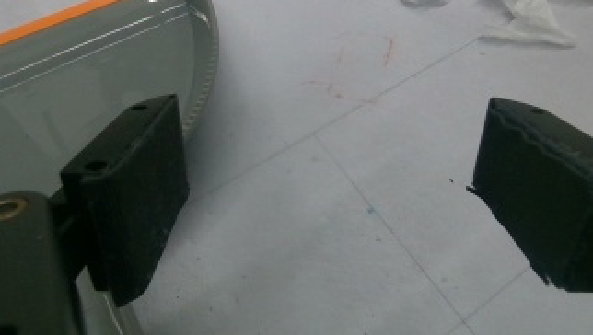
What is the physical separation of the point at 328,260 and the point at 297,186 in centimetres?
3.3

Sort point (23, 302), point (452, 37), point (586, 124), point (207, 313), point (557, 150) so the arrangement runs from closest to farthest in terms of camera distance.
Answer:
point (23, 302), point (557, 150), point (207, 313), point (586, 124), point (452, 37)

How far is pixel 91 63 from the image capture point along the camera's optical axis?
19.8cm

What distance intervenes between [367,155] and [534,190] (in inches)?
3.56

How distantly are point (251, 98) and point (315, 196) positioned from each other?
0.058 metres

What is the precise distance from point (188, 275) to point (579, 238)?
0.401 feet

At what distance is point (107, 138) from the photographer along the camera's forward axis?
84 millimetres

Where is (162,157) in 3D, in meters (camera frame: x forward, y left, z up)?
(0.092, 0.030, 0.002)

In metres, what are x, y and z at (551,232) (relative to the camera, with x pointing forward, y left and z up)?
(0.078, -0.051, -0.013)

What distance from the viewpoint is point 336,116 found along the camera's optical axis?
179 millimetres

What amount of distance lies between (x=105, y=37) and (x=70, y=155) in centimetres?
6.8

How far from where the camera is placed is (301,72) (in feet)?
0.631

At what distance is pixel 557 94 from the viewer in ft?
0.583

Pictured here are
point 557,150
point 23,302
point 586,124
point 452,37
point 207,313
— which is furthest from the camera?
point 452,37

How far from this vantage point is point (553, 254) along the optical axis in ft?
0.255

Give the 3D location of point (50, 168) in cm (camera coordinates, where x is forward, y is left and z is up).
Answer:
(17.1, 10.4, 0.0)

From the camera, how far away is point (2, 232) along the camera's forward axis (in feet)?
0.215

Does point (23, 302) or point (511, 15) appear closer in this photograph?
point (23, 302)

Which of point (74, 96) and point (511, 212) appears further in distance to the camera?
point (74, 96)

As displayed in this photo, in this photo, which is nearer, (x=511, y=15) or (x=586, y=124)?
(x=586, y=124)

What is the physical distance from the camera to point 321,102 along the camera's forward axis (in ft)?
0.602

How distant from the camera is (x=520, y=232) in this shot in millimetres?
87

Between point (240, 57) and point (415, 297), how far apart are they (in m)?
0.135
